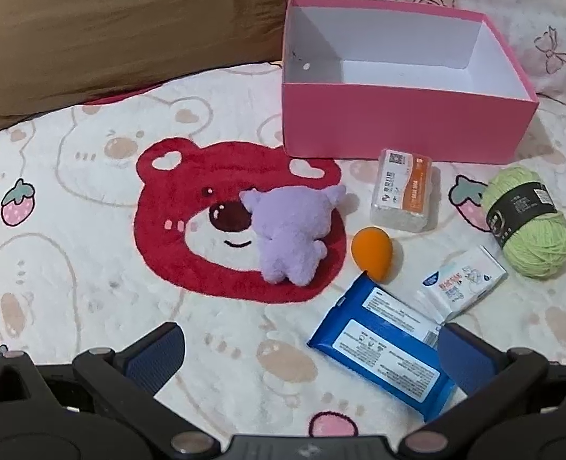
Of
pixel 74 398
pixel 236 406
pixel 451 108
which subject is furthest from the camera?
pixel 451 108

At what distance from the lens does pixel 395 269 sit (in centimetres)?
38.0

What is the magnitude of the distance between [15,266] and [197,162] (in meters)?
0.263

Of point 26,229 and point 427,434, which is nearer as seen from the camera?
point 427,434

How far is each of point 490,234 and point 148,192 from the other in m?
0.390

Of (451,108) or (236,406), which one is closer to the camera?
(236,406)

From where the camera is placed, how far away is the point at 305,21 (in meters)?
0.506

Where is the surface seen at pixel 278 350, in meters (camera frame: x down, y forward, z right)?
(0.104, 0.337, -0.005)

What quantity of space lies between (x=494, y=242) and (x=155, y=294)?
0.354 meters

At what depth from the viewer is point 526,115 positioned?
36.8 centimetres

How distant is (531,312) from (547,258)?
0.197ft

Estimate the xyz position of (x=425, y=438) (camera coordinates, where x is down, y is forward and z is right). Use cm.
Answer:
(3.6, 5.8, 2.4)

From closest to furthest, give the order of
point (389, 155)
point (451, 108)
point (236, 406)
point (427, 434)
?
1. point (427, 434)
2. point (236, 406)
3. point (451, 108)
4. point (389, 155)

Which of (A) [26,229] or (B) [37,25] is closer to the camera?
(A) [26,229]

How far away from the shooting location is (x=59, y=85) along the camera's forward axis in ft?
1.732

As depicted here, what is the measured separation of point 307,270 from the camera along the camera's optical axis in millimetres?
367

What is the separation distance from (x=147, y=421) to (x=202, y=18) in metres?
0.559

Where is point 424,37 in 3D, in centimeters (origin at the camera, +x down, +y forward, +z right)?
(-27.9, 50.5, 20.2)

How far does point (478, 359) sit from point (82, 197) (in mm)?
479

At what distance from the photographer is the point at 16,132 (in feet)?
1.779

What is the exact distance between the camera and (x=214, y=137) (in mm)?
491

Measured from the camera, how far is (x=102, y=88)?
543mm

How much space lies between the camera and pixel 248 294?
0.371m
